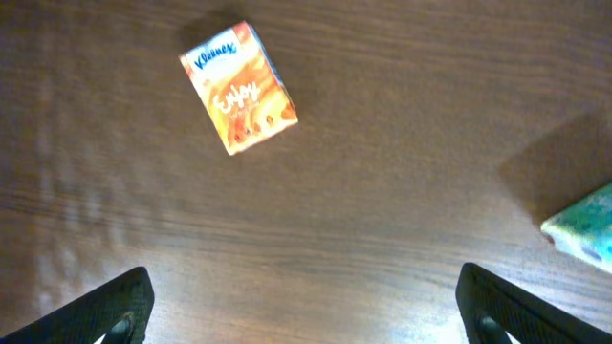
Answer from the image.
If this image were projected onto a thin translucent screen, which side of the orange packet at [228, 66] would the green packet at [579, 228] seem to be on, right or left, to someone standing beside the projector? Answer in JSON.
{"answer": "right"}
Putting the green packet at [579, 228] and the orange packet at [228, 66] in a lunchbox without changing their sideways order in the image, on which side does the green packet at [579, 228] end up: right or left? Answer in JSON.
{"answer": "right"}
